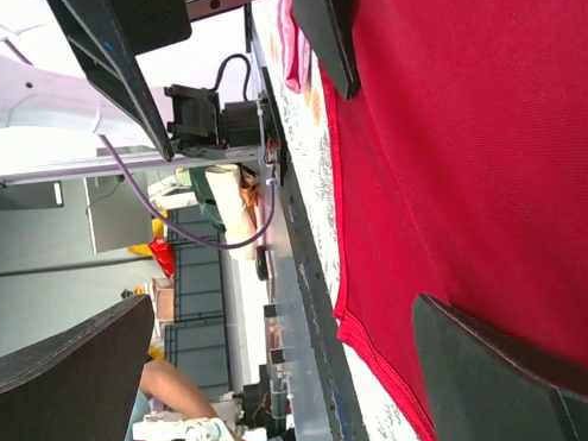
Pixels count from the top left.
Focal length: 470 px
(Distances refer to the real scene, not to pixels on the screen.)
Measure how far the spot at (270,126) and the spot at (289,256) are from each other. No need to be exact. 17cm
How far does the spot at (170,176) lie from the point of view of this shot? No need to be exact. 157cm
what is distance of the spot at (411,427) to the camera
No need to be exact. 20cm
